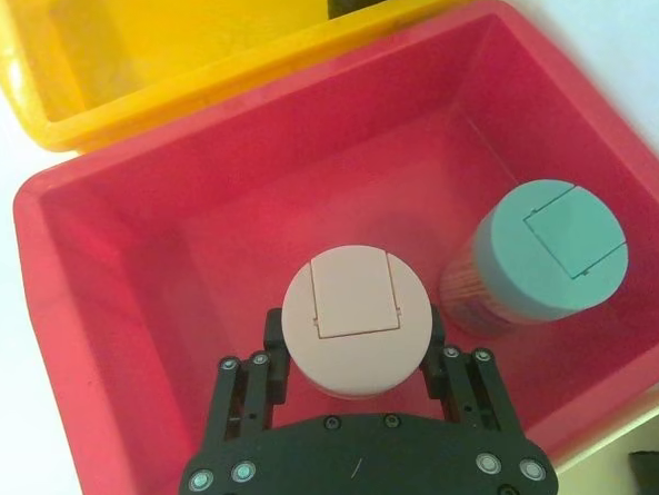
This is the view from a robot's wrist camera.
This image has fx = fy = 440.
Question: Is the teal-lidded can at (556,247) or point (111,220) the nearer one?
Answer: teal-lidded can at (556,247)

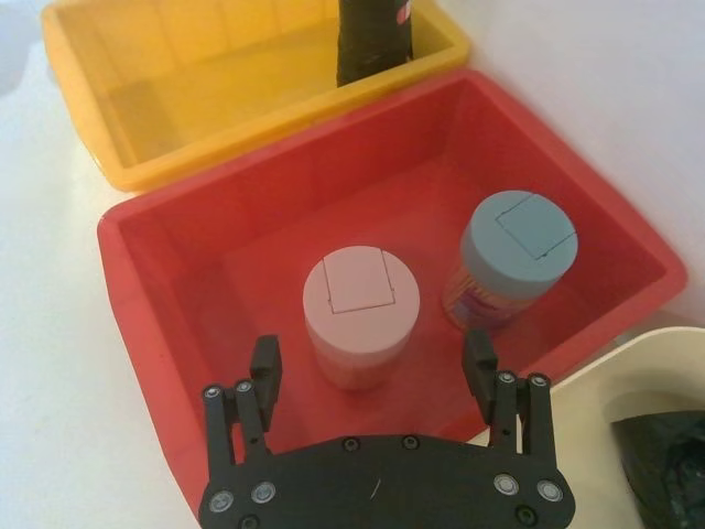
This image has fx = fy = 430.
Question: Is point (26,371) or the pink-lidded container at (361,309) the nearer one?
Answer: pink-lidded container at (361,309)

